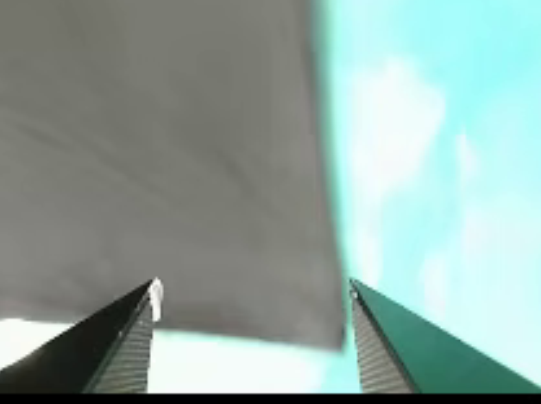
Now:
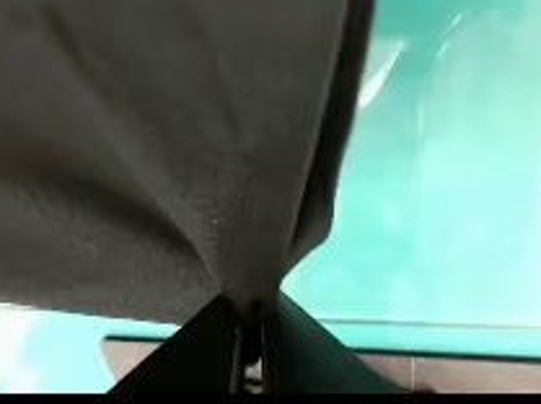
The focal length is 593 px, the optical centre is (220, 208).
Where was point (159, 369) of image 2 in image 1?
on the gripper
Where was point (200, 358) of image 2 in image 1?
on the gripper
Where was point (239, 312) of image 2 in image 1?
on the gripper
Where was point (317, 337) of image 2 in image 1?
on the gripper
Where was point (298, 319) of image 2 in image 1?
on the gripper
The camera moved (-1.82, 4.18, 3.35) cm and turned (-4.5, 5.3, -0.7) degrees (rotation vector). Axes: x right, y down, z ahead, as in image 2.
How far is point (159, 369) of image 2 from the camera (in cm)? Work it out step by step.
Same point in image 1: it moves with the camera, so can't triangulate
Depth by eye ≈ 11.1 cm
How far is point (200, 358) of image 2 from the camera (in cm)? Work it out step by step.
Same point in image 1: it moves with the camera, so can't triangulate
Depth by eye ≈ 11.5 cm
